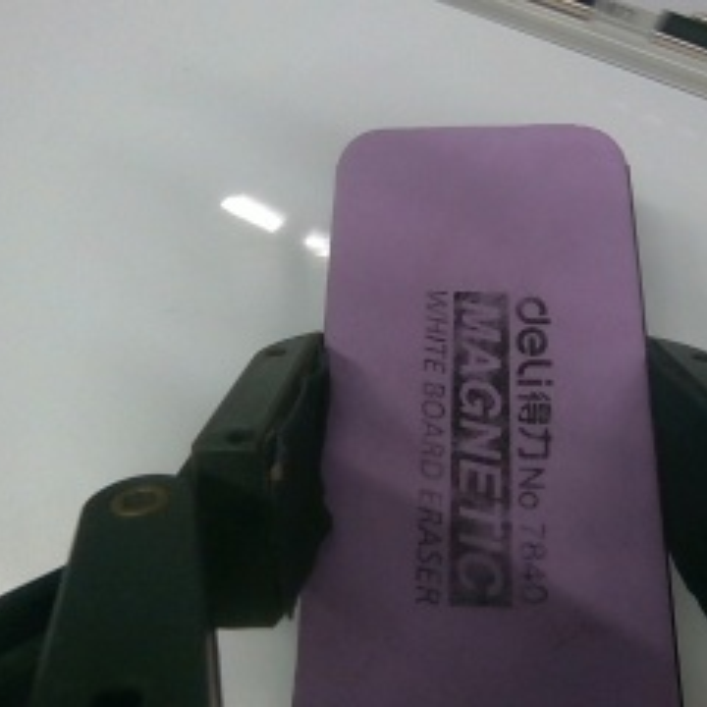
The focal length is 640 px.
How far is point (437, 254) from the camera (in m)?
0.090
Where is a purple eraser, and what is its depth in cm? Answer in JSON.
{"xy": [484, 599], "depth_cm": 7.8}
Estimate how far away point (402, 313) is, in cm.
8.8
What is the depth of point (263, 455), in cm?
6.6
